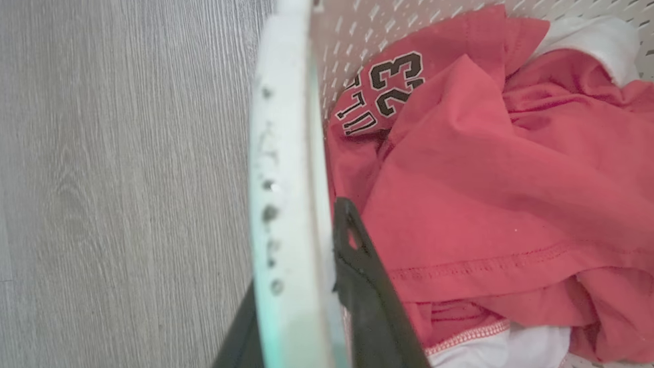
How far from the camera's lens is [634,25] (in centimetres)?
18.4

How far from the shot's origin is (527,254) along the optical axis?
0.139 m

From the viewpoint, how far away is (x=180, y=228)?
13.31 inches

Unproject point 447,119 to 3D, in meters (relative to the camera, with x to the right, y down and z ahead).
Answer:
(0.049, -0.027, 0.131)

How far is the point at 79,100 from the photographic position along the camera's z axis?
33.3 centimetres

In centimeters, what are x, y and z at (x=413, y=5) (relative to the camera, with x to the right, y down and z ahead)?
(4.2, -8.7, 15.2)

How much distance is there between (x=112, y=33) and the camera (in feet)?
1.100

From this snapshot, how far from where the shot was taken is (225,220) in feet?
1.120

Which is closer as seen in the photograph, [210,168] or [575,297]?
[575,297]

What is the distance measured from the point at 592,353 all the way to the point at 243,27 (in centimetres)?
39.0

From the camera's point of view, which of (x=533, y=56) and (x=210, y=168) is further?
(x=210, y=168)

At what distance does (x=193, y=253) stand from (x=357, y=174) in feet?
0.774

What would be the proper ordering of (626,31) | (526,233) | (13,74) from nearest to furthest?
(526,233), (626,31), (13,74)

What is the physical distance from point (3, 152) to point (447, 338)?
44.2 cm

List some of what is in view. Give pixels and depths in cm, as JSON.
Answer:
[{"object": "crumpled red jersey", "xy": [541, 170], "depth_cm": 12.9}]

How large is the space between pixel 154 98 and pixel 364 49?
0.876 feet

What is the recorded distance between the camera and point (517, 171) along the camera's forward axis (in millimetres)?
130

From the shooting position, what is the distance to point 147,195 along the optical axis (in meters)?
0.336
